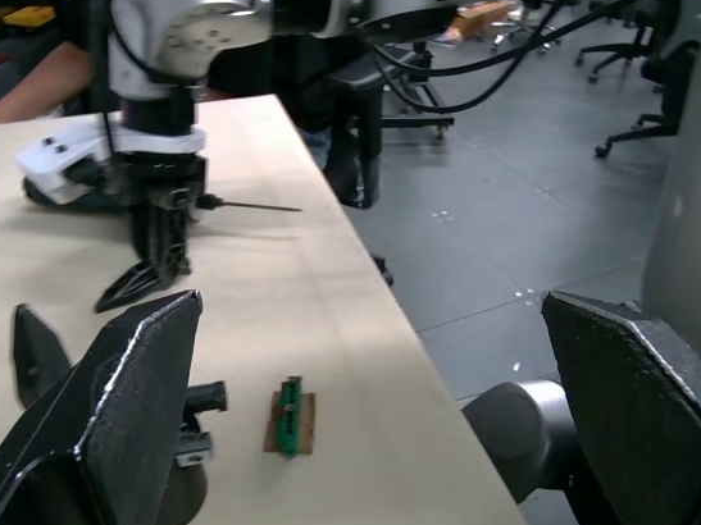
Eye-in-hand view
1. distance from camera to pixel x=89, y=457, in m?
I'd say 0.056 m.
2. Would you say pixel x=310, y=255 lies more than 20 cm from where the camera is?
yes
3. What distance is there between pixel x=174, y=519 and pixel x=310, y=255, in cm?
23.8 cm
